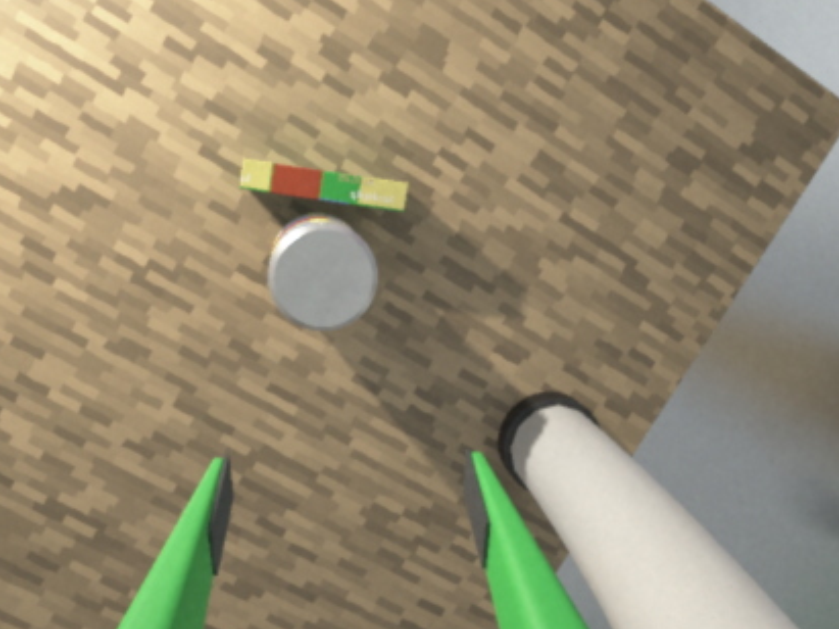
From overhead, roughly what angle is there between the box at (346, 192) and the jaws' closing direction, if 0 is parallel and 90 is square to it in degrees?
about 9°
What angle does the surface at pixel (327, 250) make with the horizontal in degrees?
about 0°
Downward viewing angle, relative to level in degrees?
about 73°
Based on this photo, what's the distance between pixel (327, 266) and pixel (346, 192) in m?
about 0.073 m
